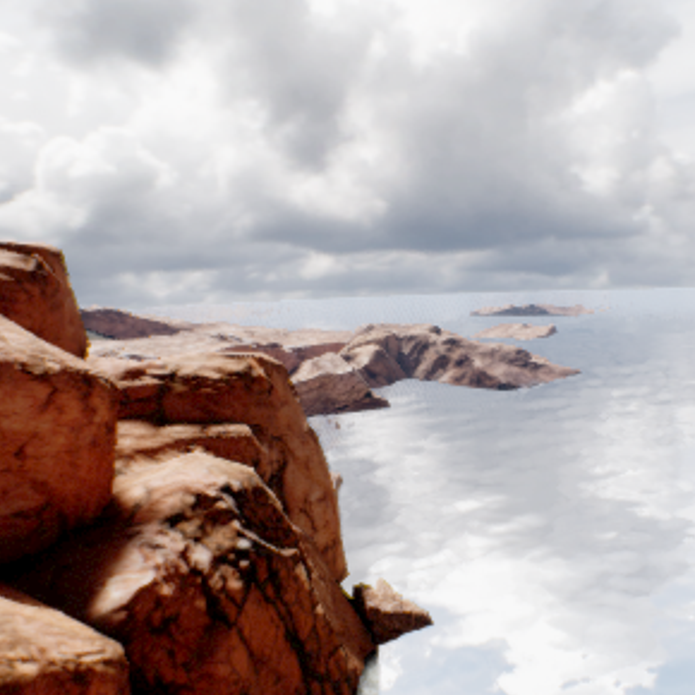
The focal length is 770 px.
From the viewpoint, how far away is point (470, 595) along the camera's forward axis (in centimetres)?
5963

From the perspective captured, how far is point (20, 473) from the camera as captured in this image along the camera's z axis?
36.0 meters

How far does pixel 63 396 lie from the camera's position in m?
37.9

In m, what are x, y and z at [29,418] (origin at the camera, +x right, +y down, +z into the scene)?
(-14.20, 3.41, 36.53)

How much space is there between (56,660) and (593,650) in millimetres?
36691

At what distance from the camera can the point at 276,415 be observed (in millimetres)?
61521

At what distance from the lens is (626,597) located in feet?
187

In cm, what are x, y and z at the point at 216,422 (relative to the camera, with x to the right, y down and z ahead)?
(-913, 573, 5653)

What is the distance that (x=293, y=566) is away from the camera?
40370 mm

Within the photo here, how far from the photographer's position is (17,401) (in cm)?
3624

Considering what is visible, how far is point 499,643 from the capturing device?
5173 cm

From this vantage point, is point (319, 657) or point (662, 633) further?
point (662, 633)

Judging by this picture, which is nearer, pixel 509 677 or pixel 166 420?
pixel 509 677

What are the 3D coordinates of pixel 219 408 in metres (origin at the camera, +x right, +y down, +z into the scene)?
(-9.06, 4.75, 57.21)

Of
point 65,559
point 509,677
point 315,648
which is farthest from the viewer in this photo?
point 509,677

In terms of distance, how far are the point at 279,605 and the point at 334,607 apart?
14.9m

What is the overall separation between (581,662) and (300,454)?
26.7 m

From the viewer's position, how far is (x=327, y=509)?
6283cm

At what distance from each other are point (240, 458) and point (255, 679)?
20886 mm

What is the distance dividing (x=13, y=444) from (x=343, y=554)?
36.2 m

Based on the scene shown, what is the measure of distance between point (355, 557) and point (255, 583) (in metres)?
33.6

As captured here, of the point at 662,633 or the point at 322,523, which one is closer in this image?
the point at 662,633

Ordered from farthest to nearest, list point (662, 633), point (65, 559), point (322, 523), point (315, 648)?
point (322, 523)
point (662, 633)
point (315, 648)
point (65, 559)
